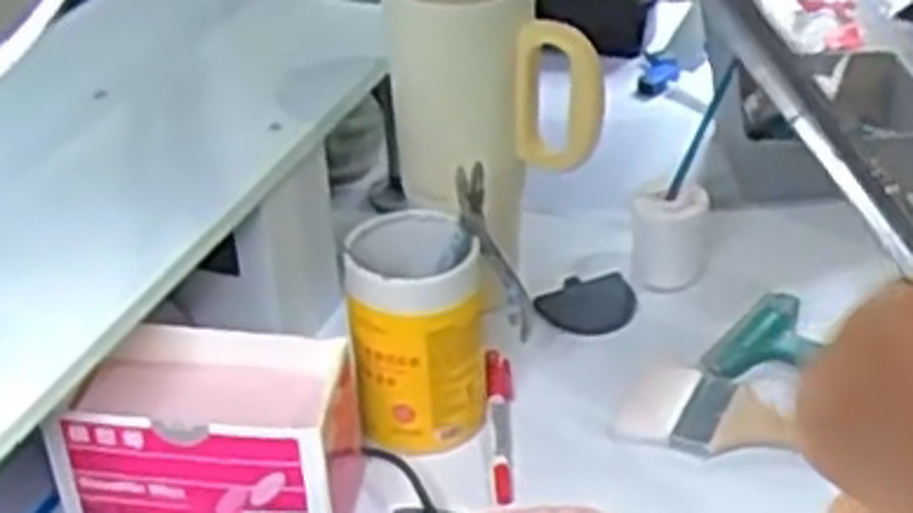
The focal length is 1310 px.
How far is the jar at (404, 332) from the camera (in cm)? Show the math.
Edge pixels: (406, 209), (429, 455)
True size: about 15.5 cm
Size in the image = sqrt((429 - 406)^2 + (455 - 209)^2) = 247 px
Distance from the camera = focal length * true size / size in the image = 1310 * 15.5 / 247 = 82.2 cm
